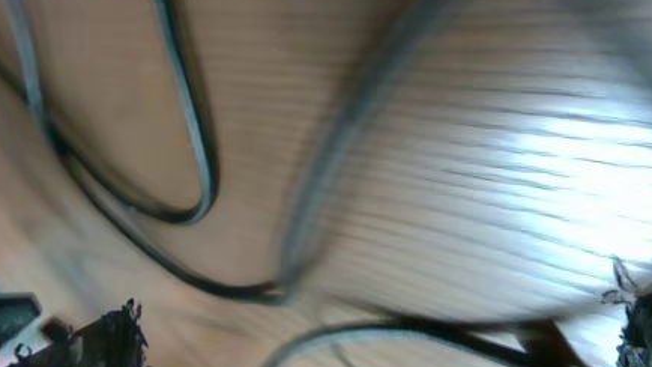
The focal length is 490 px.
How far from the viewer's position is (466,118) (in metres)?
0.094

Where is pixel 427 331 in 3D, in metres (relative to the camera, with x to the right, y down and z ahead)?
(0.029, 0.042, 0.138)

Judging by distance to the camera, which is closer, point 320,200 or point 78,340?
point 78,340

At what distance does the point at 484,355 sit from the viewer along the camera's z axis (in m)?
0.127

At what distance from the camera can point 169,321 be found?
304mm

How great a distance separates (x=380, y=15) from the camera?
95 mm

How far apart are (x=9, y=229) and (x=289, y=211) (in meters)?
0.453

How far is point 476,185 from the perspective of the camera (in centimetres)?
10.0

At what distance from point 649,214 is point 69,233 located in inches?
13.94

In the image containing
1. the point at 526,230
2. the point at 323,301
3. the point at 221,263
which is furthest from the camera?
the point at 221,263

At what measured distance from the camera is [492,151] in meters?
0.093

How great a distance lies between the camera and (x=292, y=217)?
154 mm

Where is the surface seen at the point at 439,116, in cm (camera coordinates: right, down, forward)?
(2.3, -1.4, 9.8)

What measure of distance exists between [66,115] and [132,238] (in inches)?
2.78

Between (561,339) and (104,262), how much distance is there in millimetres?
297

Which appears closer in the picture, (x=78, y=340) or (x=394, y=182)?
(x=78, y=340)

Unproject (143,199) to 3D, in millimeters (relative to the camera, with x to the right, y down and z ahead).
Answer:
(-81, 7, 227)

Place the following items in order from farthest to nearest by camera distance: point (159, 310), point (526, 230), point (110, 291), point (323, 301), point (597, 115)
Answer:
point (110, 291), point (159, 310), point (323, 301), point (526, 230), point (597, 115)

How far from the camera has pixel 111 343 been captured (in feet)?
0.299

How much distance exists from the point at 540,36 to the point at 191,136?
123 millimetres

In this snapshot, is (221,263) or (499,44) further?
(221,263)

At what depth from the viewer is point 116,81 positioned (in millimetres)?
185

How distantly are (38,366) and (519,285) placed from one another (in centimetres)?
9.1
